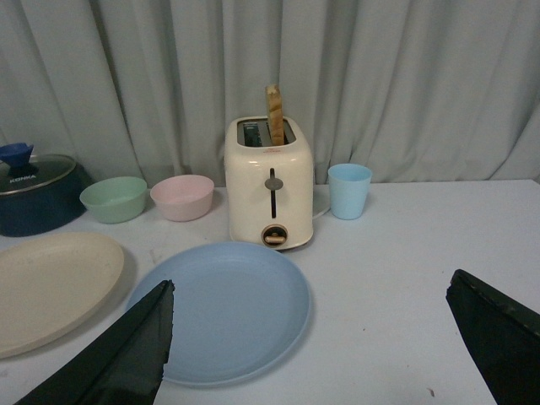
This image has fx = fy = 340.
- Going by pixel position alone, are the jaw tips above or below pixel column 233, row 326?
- above
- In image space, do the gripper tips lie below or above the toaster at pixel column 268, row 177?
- below
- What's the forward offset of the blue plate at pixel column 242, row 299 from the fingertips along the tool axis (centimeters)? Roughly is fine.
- approx. 24 centimetres
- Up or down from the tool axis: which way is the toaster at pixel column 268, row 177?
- down
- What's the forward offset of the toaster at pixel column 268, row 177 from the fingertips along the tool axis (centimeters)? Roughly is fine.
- approx. 34 centimetres
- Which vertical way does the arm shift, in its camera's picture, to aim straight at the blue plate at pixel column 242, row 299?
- down
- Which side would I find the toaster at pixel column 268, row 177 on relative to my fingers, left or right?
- left
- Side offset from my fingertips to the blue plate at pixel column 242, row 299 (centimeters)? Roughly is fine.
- 5 centimetres left
